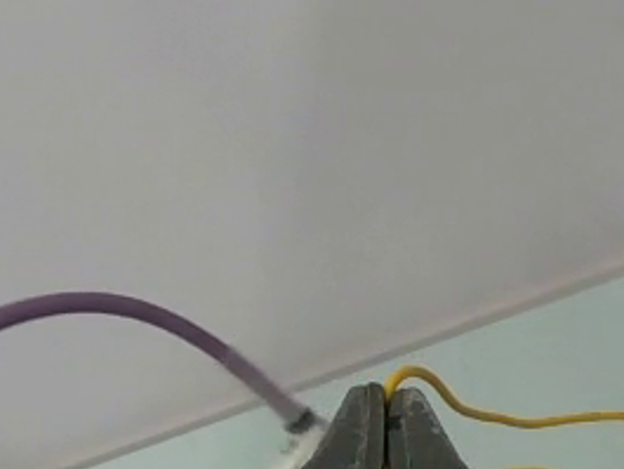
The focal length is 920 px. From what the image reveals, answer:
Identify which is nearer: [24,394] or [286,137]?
[286,137]

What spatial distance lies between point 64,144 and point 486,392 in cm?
45.7

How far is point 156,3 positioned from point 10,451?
0.650 m

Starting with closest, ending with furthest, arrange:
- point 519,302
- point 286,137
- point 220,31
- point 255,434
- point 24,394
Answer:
point 220,31
point 286,137
point 519,302
point 255,434
point 24,394

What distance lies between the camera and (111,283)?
3.232 feet

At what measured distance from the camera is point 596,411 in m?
0.761

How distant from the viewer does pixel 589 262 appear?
896 millimetres

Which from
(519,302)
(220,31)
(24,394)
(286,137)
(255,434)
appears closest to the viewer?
(220,31)

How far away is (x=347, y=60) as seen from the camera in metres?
0.804

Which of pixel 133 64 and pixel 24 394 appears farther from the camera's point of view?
pixel 24 394

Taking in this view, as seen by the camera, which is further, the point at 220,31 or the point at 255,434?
the point at 255,434

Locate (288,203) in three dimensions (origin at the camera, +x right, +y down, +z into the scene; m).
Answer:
(-0.021, -0.028, 0.899)

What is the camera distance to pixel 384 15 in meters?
0.776

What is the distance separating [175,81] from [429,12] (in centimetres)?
23.1

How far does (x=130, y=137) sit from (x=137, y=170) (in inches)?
1.40

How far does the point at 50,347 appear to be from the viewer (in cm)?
105.6

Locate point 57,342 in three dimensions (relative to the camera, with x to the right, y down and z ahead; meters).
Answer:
(-0.282, 0.122, 1.050)

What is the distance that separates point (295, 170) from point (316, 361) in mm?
246

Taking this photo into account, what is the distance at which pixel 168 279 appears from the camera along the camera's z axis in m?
0.971

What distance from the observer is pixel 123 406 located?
3.612ft

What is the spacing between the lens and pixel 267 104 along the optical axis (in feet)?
2.752

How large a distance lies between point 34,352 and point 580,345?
1.991ft

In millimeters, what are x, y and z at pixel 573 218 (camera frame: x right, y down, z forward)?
(251, -16, 869)
